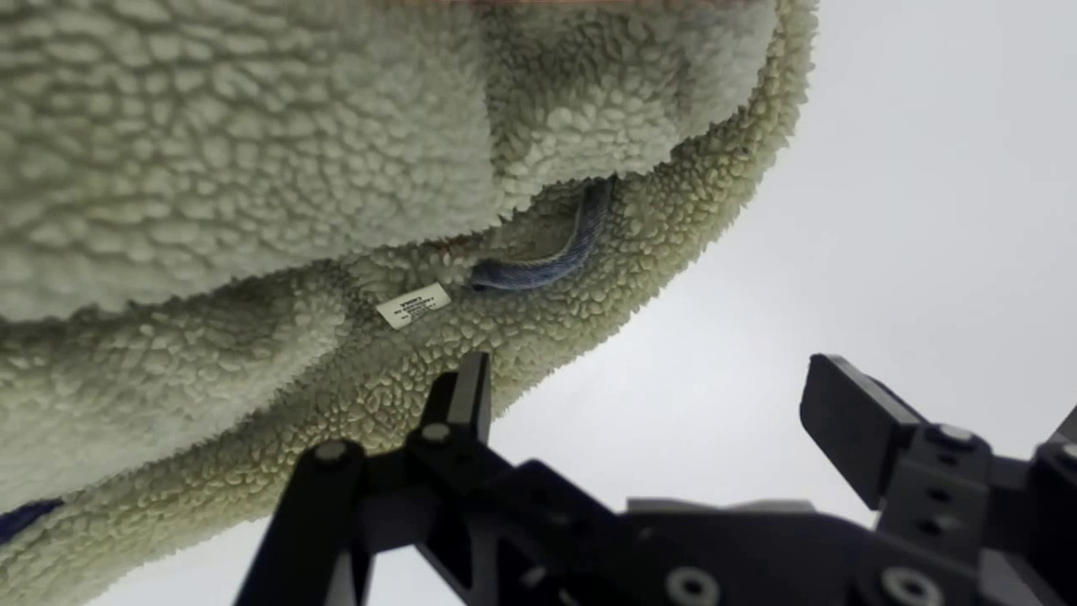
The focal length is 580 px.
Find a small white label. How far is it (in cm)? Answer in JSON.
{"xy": [401, 310], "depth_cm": 22.0}
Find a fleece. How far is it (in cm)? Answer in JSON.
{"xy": [282, 156], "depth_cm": 9.7}
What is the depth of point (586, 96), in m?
0.153
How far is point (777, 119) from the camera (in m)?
0.197
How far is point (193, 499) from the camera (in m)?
0.212
